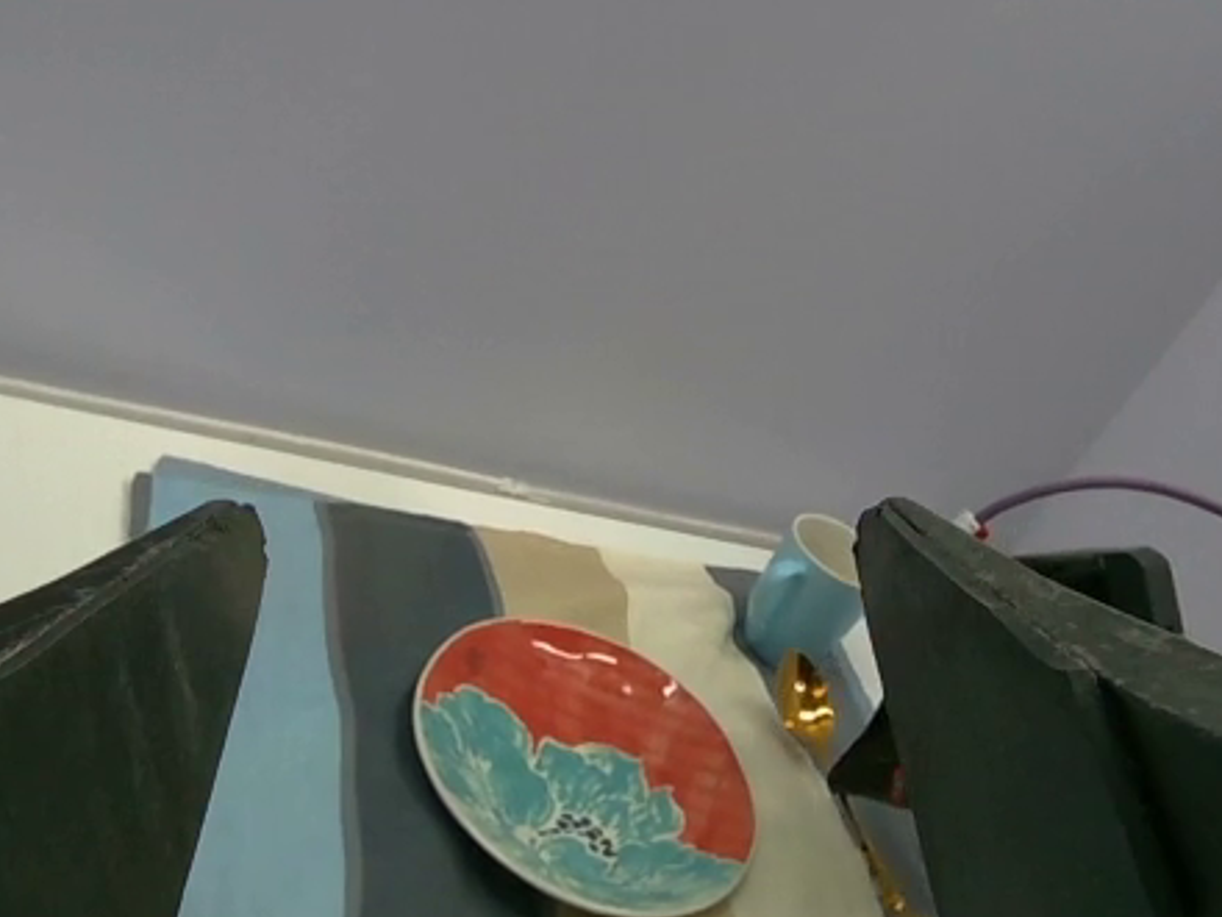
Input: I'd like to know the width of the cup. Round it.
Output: 8 cm
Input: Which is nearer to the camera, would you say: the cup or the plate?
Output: The plate
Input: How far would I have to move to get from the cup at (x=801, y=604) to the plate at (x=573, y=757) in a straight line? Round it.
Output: 23 cm
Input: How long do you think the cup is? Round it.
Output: 12 cm
